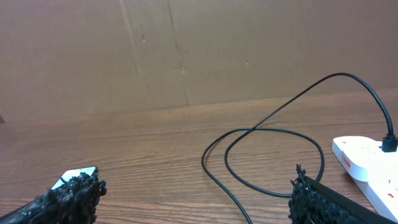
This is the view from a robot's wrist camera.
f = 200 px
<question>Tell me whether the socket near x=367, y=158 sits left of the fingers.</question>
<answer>No</answer>
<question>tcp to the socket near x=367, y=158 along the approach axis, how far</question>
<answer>0.140 meters</answer>
